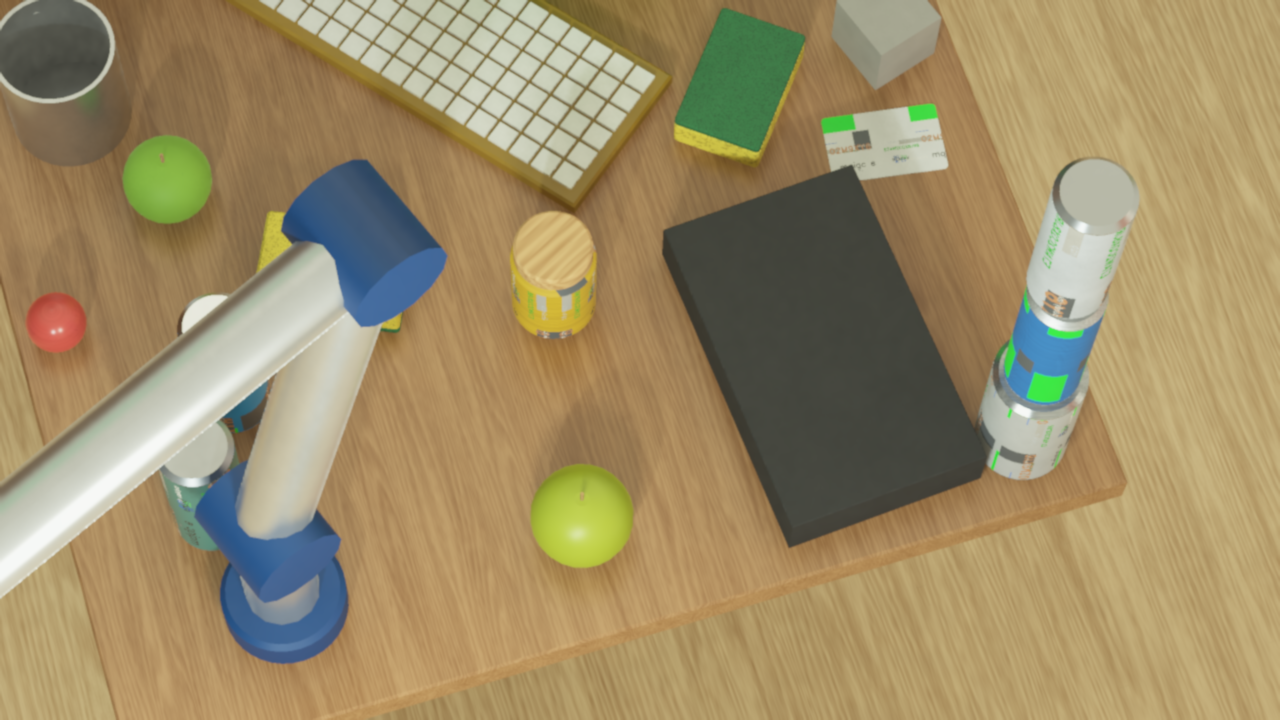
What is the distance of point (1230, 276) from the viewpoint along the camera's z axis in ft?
11.328

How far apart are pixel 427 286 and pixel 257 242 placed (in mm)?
520

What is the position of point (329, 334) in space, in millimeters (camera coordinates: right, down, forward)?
(-182, -15, 1970)

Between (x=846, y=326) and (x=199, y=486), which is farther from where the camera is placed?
(x=846, y=326)

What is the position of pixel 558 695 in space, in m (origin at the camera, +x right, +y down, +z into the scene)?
(-0.079, 0.325, 3.266)

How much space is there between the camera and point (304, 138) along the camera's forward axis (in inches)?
97.56

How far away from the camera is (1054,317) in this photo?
215.2 centimetres

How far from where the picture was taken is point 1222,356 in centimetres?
341.8

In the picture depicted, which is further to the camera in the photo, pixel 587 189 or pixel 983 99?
pixel 983 99

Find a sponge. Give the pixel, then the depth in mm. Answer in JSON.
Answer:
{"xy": [739, 87], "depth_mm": 2466}

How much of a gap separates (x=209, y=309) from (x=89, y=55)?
302 millimetres

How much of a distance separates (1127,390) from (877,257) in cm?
105.6

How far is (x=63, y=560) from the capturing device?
10.861 feet

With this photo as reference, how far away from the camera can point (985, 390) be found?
2329 millimetres

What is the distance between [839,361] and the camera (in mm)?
2369

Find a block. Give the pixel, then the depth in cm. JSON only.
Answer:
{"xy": [885, 35], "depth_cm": 245.8}

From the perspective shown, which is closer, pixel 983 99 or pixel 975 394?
pixel 975 394

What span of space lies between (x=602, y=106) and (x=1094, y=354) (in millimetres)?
1074

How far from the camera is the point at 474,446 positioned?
7.827ft
